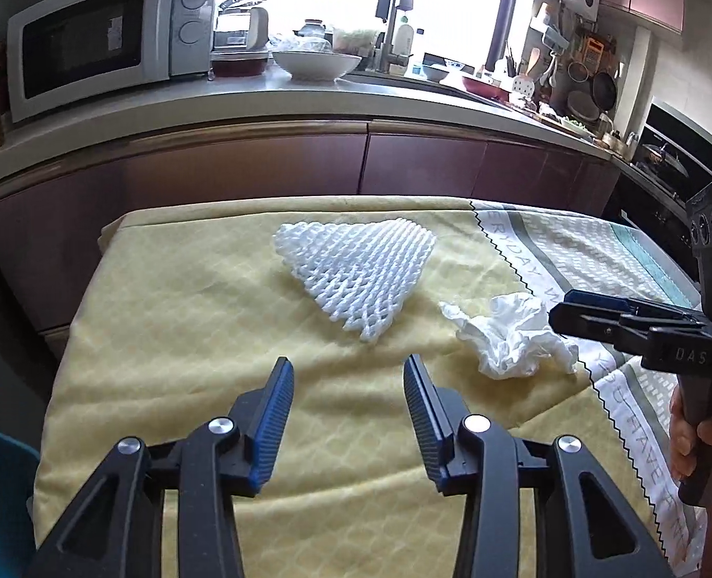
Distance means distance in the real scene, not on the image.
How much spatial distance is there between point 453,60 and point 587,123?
96.0 cm

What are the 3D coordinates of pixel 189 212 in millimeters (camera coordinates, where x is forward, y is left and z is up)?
(265, 154, 71)

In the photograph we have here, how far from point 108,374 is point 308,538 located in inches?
5.53

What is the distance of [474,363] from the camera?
19.8 cm

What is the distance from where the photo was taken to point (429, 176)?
2.127 feet

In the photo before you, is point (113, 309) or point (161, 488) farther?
point (113, 309)

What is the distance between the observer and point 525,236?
1.139 ft

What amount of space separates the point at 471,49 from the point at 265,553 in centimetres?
177.1

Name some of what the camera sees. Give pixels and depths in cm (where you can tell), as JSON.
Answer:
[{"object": "kitchen counter", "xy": [293, 97], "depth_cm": 41.3}, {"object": "white foam fruit net", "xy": [361, 269]}, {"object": "microwave", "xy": [100, 45]}, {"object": "white bowl", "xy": [316, 64], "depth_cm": 49.8}]

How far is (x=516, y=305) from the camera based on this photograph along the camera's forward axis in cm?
22.2

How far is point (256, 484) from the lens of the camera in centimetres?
6.6

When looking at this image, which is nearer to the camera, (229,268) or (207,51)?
(229,268)

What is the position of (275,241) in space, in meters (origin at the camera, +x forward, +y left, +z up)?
(0.229, 0.059, 0.035)

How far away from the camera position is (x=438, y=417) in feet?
0.277

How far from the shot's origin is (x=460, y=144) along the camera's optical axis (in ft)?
2.066

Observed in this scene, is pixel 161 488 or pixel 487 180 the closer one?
pixel 161 488

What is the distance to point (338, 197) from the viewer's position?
31.2 centimetres

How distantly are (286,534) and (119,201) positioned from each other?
1.583 feet
